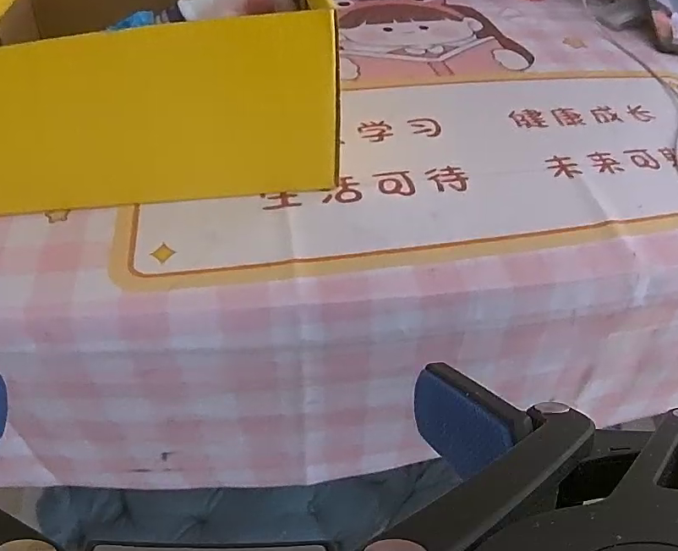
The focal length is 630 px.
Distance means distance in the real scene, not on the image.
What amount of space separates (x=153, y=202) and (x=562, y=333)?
0.260 m

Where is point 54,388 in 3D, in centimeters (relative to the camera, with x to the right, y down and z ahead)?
(-16.3, 6.9, 33.7)

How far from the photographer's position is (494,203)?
1.244 feet

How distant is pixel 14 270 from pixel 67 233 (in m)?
0.041

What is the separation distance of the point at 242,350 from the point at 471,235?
14.4 centimetres

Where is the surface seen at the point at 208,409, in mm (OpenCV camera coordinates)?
(-75, 80, 364)

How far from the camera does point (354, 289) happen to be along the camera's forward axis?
32.6cm

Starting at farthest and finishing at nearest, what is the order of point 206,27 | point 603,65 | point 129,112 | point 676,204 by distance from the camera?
1. point 603,65
2. point 676,204
3. point 129,112
4. point 206,27

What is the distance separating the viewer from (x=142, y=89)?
315 mm

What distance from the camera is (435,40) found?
21.91 inches

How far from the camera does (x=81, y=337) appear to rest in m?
0.312

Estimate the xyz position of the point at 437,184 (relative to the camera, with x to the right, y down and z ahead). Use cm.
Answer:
(6.3, -5.5, 39.1)

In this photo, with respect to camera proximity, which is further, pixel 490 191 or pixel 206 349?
pixel 490 191

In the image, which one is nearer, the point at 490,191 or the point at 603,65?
the point at 490,191

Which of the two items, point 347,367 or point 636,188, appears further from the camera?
point 636,188

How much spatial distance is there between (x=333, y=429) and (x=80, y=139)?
0.235 metres

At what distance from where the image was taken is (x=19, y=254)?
33.5cm

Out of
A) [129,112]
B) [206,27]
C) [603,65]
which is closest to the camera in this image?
[206,27]

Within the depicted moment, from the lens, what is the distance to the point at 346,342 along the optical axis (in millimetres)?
334

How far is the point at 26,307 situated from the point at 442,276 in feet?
0.732

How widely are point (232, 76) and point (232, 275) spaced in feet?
0.347

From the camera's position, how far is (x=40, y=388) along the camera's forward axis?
0.336 metres

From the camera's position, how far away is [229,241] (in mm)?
351
